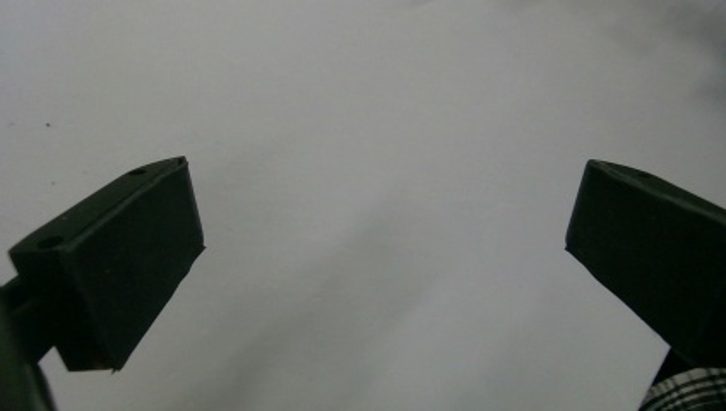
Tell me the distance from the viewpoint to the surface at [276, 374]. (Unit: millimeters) The camera is 143 millimeters from the surface at [276, 374].
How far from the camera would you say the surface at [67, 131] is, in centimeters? The camera is 18.3 centimeters from the surface at [67, 131].
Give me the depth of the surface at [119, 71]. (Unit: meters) Its depth is about 0.209 meters.
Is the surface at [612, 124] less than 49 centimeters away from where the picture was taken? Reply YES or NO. YES
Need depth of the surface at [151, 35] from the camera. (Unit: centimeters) It's 22.9 centimeters away.
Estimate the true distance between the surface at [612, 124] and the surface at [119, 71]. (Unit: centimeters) It comes to 32.0 centimeters.
